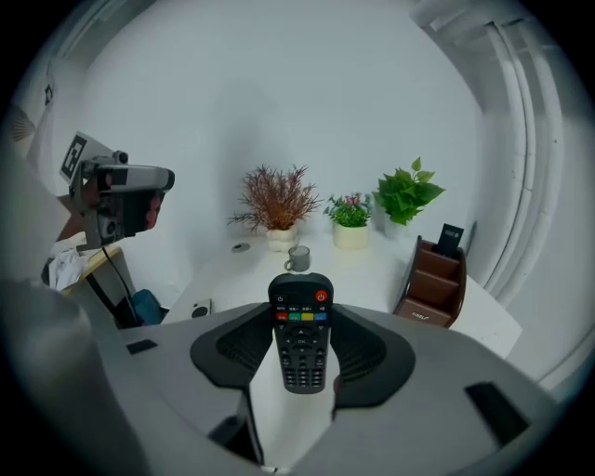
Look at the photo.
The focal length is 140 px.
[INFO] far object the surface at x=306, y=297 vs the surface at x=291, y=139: surface at x=291, y=139
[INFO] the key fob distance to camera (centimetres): not visible
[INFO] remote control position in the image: x=299, y=339
